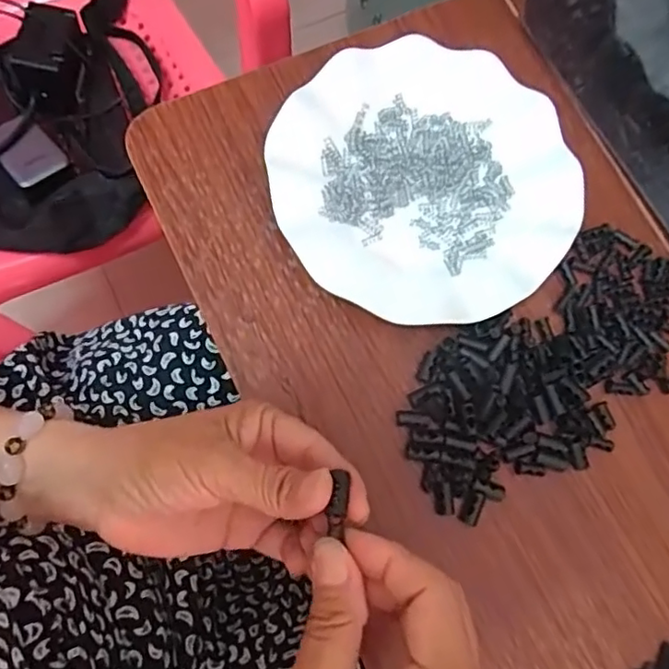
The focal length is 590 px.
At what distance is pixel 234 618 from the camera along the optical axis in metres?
0.444

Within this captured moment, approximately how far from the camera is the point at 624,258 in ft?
1.245

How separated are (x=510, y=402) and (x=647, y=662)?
157 millimetres

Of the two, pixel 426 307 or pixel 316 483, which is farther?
pixel 426 307

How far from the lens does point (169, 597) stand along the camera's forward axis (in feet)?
1.322

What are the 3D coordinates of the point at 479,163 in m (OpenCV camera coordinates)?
(0.094, -0.111, 0.385)

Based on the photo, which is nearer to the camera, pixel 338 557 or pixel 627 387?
pixel 338 557

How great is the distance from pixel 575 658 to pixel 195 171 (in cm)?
36.1

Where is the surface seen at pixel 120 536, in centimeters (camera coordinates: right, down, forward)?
(-9.8, 9.3, 27.2)

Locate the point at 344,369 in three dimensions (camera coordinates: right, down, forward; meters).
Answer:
(0.006, 0.021, 0.359)

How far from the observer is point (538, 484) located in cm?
34.4

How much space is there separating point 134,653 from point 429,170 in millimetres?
352

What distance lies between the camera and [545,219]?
0.365 m

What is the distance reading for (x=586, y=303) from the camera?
1.216 ft

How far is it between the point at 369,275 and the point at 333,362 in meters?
0.057

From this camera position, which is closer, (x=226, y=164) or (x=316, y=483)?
(x=316, y=483)

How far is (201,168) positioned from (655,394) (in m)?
0.316

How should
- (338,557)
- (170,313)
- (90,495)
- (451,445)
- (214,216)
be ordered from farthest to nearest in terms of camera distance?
(170,313) > (214,216) > (451,445) > (90,495) > (338,557)

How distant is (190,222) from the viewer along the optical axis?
37.1 centimetres

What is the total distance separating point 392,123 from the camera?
0.388 metres

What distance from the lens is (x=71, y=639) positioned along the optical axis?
0.304m

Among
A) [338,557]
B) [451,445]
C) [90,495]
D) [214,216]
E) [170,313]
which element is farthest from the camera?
[170,313]

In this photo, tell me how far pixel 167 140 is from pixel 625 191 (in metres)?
0.303
